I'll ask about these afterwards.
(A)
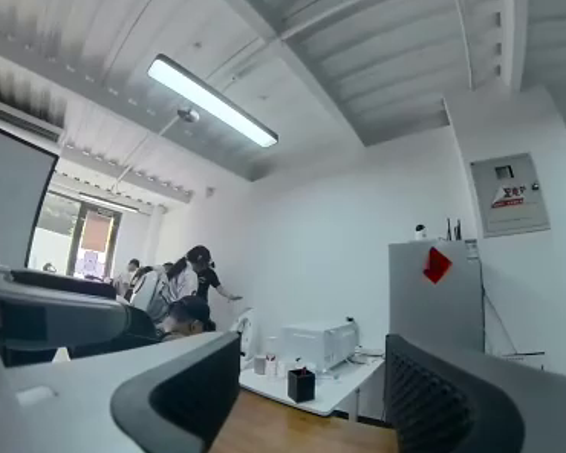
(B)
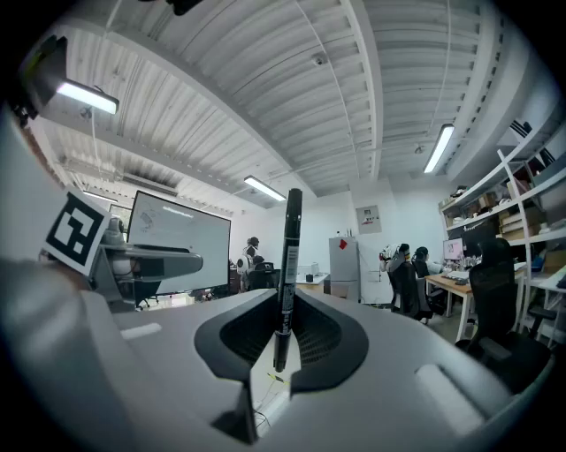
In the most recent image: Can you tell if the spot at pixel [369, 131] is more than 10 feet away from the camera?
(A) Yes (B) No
(B)
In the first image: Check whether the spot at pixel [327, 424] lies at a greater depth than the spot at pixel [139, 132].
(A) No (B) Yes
(A)
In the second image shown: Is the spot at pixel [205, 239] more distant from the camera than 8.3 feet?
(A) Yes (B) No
(B)
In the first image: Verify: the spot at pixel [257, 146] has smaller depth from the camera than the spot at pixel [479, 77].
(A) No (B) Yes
(A)
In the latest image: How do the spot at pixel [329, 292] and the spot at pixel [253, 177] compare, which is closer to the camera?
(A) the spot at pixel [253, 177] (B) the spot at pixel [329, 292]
(B)
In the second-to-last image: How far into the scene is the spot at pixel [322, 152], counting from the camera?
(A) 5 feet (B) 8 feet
(B)
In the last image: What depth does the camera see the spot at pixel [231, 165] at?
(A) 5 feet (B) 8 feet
(B)
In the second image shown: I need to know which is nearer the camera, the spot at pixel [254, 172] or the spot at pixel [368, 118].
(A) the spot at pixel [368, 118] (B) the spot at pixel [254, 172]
(A)
